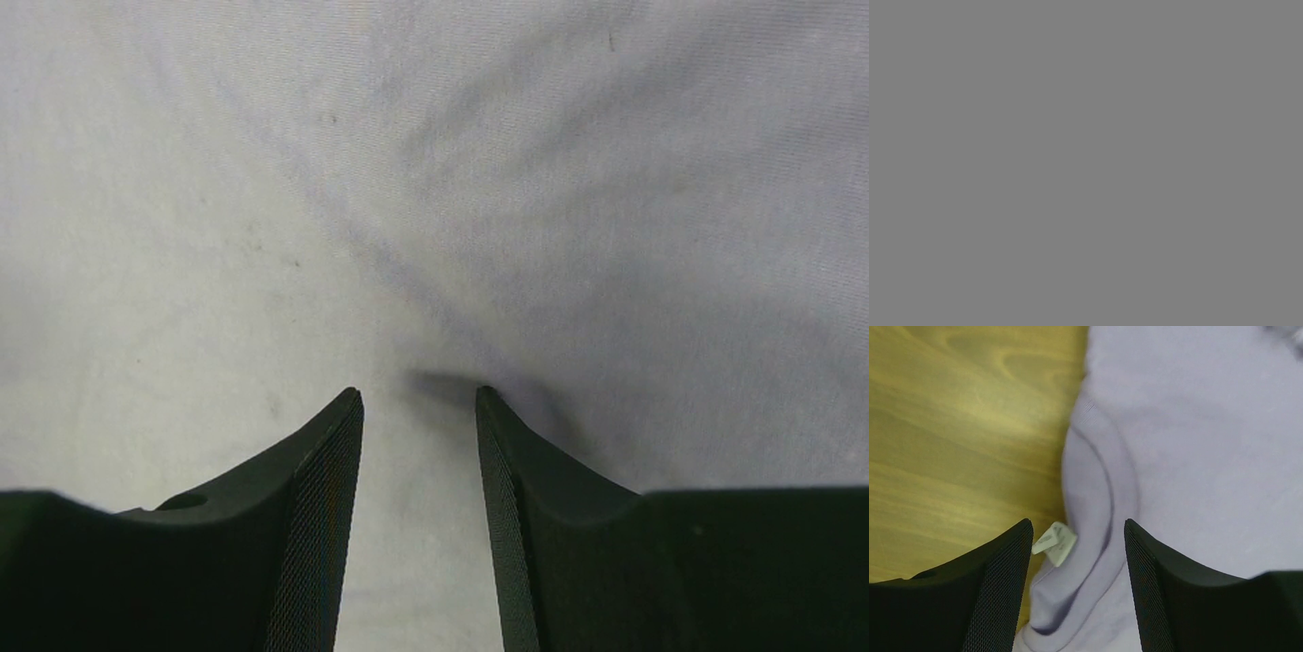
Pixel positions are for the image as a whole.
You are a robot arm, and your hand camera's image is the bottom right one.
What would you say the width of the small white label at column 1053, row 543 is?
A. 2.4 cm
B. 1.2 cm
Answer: A
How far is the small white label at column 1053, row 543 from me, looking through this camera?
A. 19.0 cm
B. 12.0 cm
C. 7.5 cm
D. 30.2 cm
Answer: A
